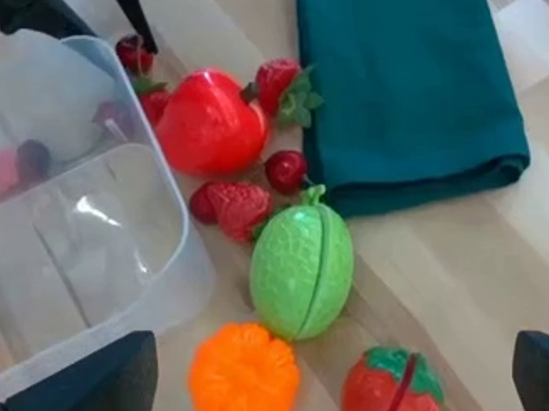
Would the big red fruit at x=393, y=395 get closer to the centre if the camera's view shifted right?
Yes
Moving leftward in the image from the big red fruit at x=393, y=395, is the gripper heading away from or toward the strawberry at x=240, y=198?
Toward
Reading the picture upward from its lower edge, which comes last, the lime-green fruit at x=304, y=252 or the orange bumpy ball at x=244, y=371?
The lime-green fruit
